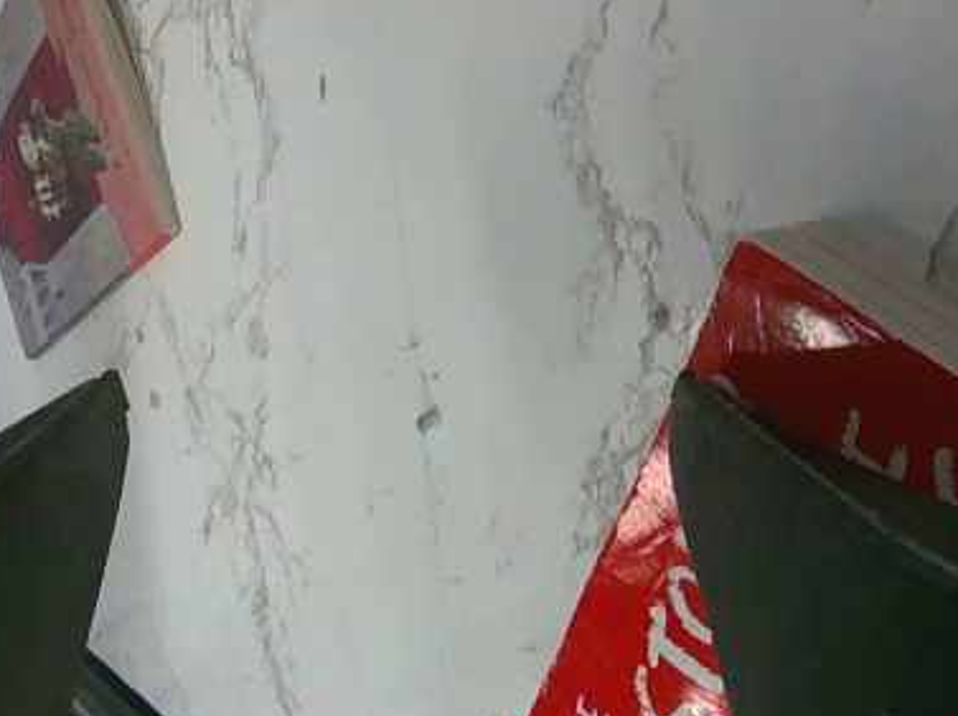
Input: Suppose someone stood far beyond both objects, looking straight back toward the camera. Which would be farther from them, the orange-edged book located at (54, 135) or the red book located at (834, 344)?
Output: the red book
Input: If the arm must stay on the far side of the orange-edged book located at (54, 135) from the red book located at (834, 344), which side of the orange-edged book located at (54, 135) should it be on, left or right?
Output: left
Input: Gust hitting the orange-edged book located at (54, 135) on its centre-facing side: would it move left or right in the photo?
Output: left
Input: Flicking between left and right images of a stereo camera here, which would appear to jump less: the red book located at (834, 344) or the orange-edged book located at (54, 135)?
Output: the orange-edged book
